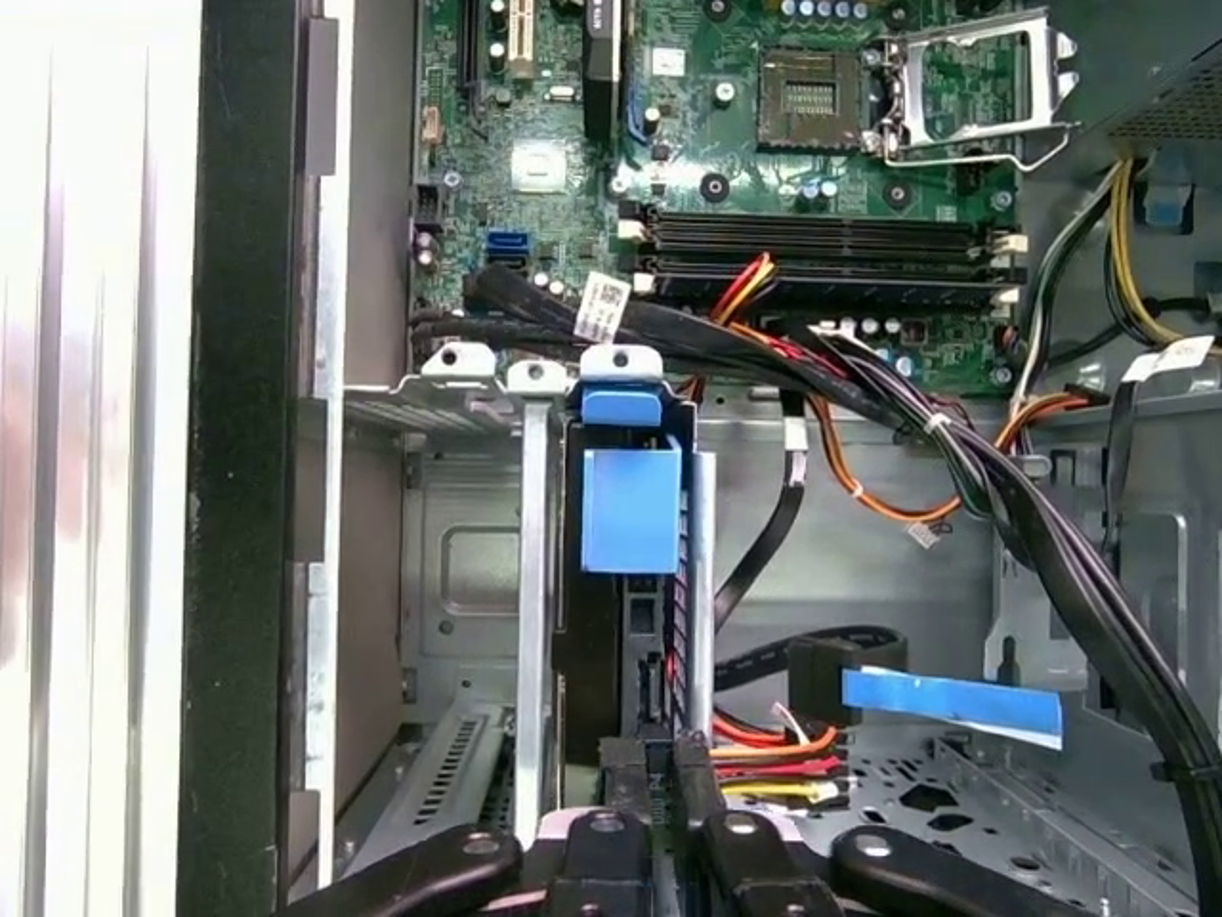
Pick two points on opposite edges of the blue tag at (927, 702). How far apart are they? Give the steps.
Actual size ~ 3.4 cm
Edges: (840, 689), (1061, 722)
Size in the image = sqrt((1061 - 840)**2 + (722 - 689)**2) = 223 px
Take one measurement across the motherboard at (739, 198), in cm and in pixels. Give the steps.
Actual size ~ 24.0 cm
Edges: (415, 198), (1012, 198)
Size in the image = 1012 - 415 = 597 px
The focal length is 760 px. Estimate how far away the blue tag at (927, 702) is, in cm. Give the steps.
Distance = focal length * actual size / size in the image = 760 * 3.4 / 223 = 11.6 cm
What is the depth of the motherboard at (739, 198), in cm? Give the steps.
Distance = focal length * actual size / size in the image = 760 * 24.0 / 597 = 30.6 cm
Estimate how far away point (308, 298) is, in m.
0.147
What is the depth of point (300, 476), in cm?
14.5
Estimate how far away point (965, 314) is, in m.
0.307
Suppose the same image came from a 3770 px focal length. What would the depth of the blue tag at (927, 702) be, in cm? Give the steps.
Distance = focal length * actual size / size in the image = 3770 * 3.4 / 223 = 57.5 cm
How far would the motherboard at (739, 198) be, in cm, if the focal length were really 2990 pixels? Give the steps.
Distance = focal length * actual size / size in the image = 2990 * 24.0 / 597 = 120.2 cm
